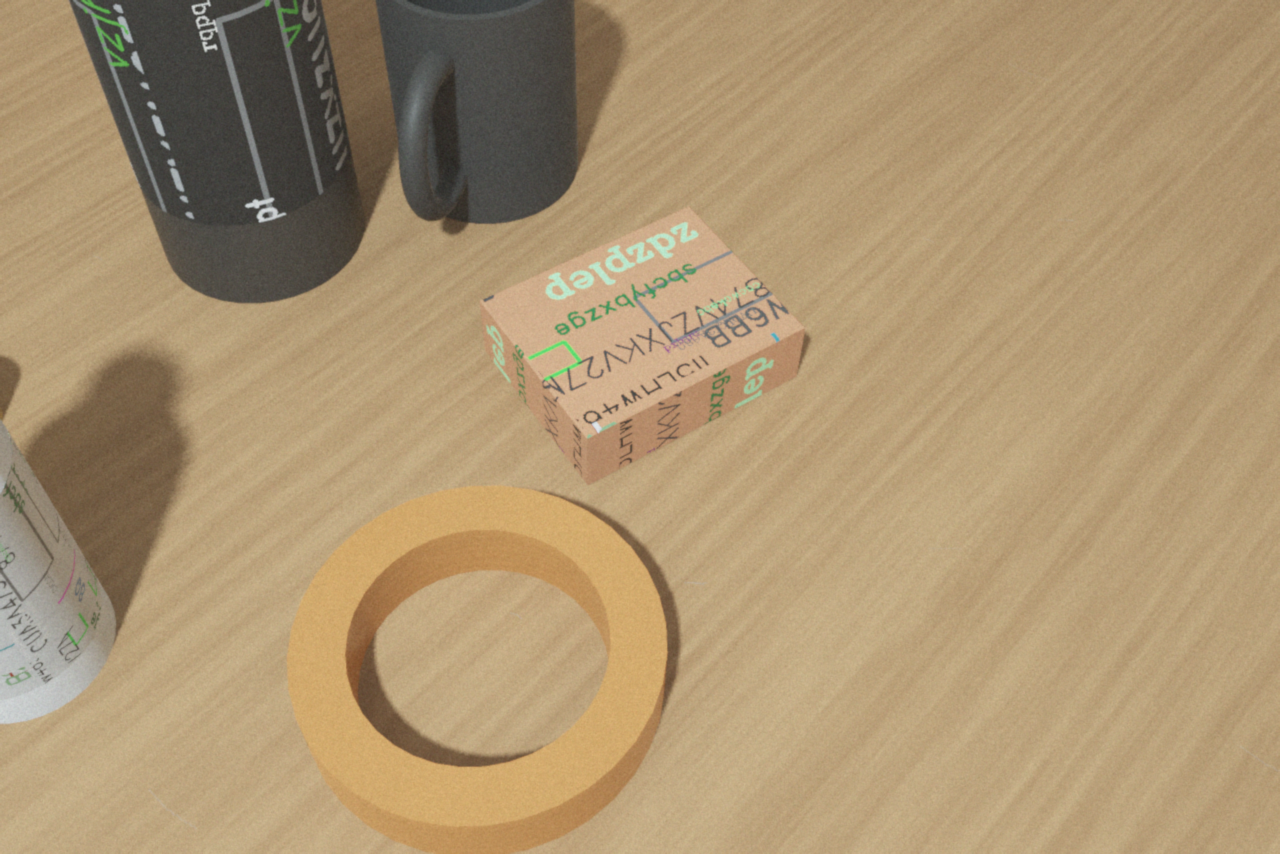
What distance separates the spot at (853, 245) from the camera?
about 0.513 m
Which is at less depth: the spot at (874, 5) or the box at (640, 342)?
the box at (640, 342)
What is the direct line distance between the spot at (703, 279) and the mug at (482, 105)?
about 0.100 m
Need to know the nearer one: the spot at (345, 684) or the spot at (703, 279).
the spot at (345, 684)
In the actual world, the spot at (853, 245) is how far from the box at (640, 342)?
about 0.115 m
Calculate the distance from the spot at (345, 684) to the spot at (723, 317).
about 0.176 m
